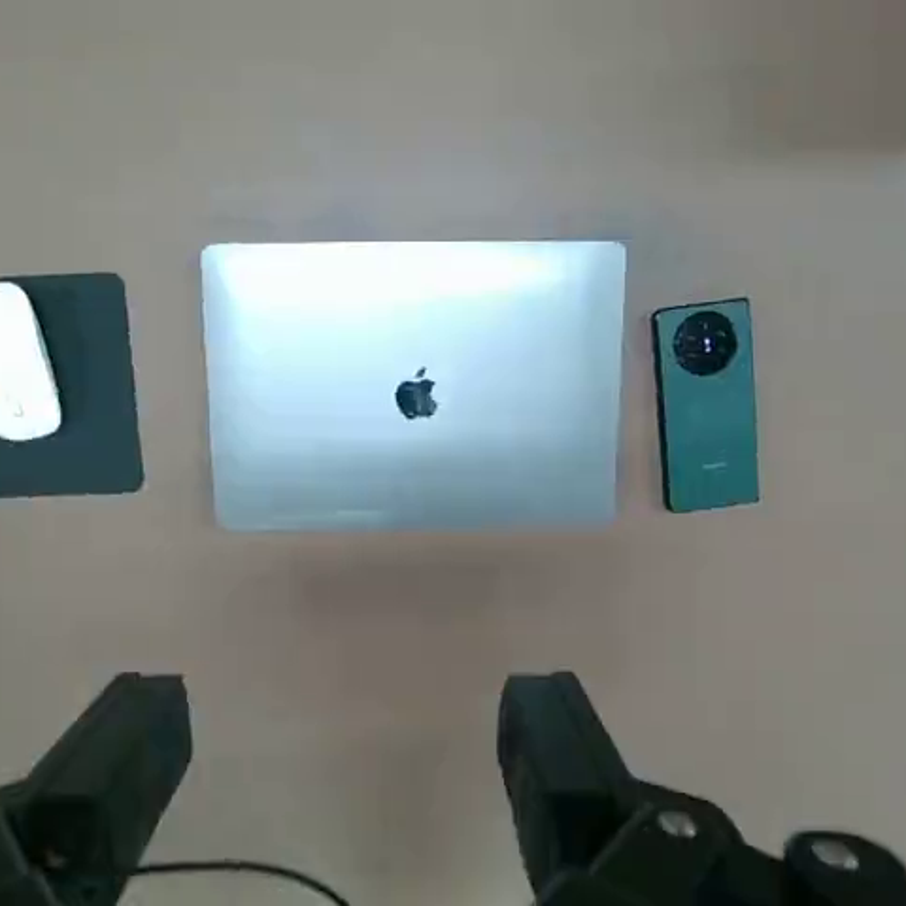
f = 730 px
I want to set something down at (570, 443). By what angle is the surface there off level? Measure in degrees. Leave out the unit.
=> 1
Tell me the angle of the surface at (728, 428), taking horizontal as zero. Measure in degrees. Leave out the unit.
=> 2
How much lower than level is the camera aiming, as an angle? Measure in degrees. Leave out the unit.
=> 79
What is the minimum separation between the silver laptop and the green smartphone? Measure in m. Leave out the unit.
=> 0.023
